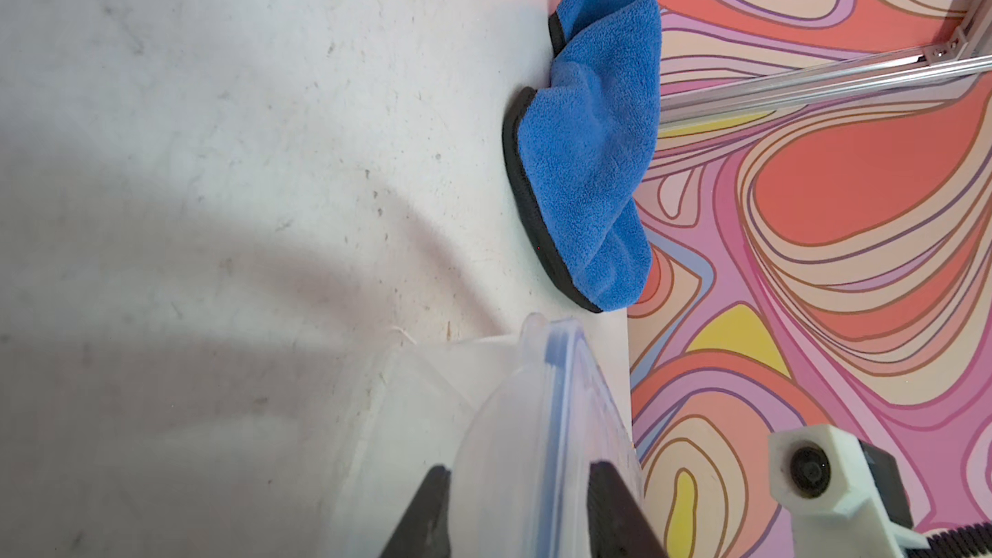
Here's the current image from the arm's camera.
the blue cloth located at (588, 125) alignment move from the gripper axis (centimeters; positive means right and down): +4.6, -0.7
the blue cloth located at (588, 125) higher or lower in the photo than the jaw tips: higher
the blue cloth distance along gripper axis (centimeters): 24.2
